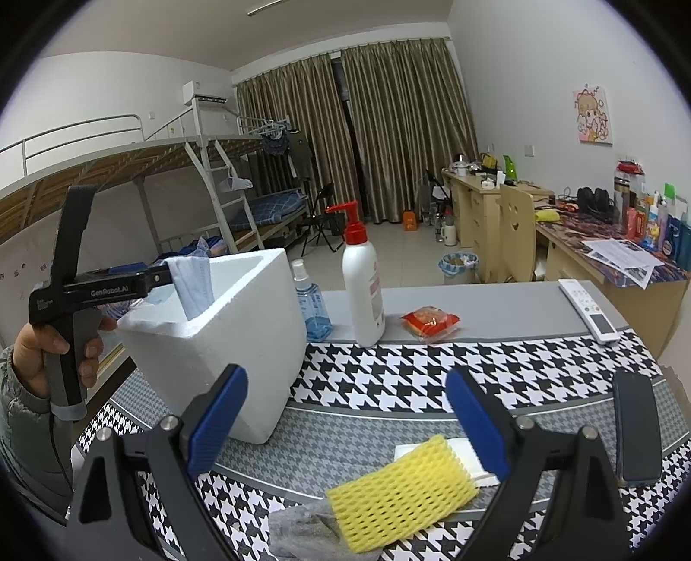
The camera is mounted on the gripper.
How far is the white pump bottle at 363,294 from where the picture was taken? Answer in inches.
13.1 inches.

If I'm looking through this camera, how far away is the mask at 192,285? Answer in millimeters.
216 millimeters.

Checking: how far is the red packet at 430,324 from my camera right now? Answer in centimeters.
35.6 centimeters.

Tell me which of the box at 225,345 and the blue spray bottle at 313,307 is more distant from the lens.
The blue spray bottle.

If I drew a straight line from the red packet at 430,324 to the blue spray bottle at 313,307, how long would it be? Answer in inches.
6.7 inches.

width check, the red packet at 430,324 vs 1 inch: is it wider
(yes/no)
Yes.

